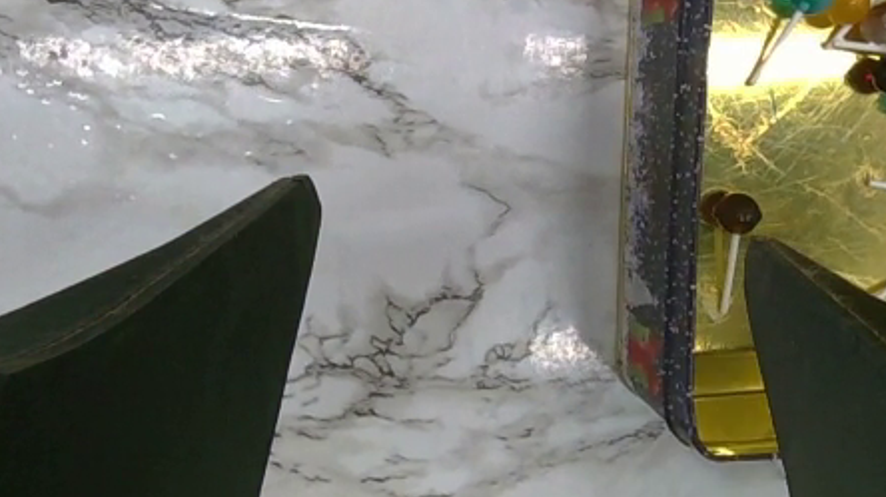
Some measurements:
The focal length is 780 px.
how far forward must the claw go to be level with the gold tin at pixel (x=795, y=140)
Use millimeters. 98 mm
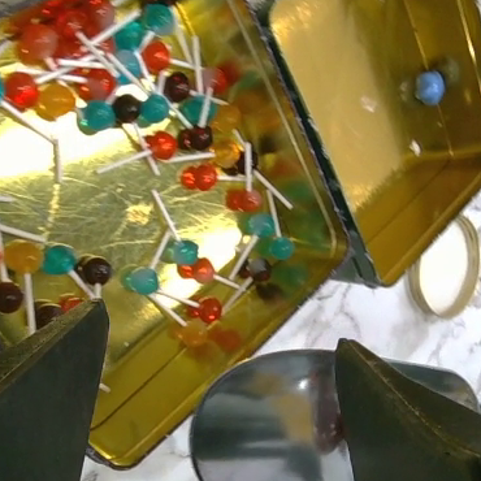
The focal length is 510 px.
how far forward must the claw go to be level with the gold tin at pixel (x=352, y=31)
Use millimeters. 260 mm
